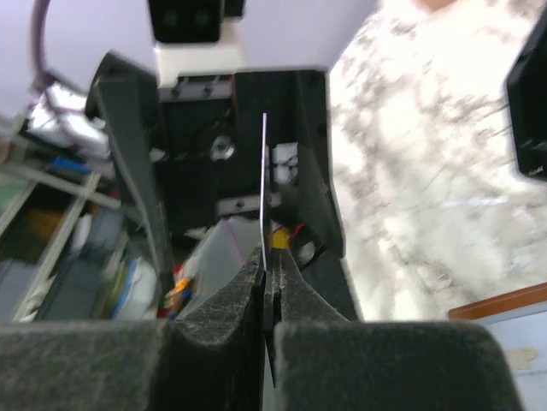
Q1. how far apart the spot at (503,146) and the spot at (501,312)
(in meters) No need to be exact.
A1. 0.13

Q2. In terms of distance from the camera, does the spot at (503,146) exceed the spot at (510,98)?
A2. yes

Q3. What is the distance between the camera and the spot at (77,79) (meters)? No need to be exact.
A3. 0.69

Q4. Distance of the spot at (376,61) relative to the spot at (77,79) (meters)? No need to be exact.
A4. 0.53

